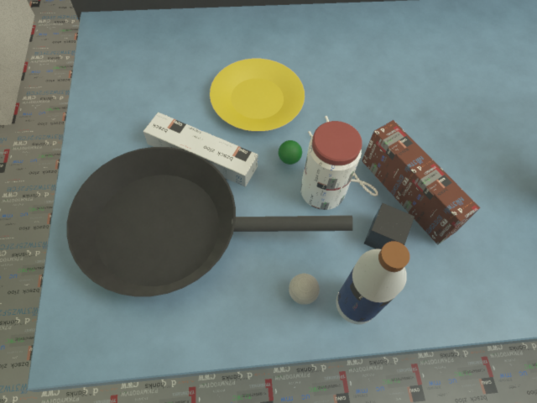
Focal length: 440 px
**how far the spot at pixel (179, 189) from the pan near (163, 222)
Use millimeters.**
The actual distance between the spot at pixel (179, 189) and the pan near (163, 222) is close to 62 mm.

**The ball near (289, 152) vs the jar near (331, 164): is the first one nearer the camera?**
No

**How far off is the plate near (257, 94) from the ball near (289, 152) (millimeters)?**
The vector from the ball near (289, 152) to the plate near (257, 94) has a length of 161 mm.

